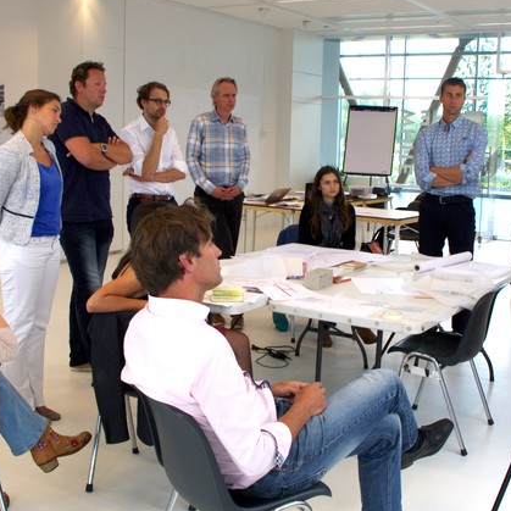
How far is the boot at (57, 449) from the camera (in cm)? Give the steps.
Edges: (38, 467), (88, 431)
Actual size ≈ 23.3 cm
Size in pixels = √((88 − 38)² + (467 − 431)²) = 62 px
Focal length ≈ 730 px
Distance = focal length × actual size ÷ size in pixels = 730 × 23.3 ÷ 62 = 274.3 cm
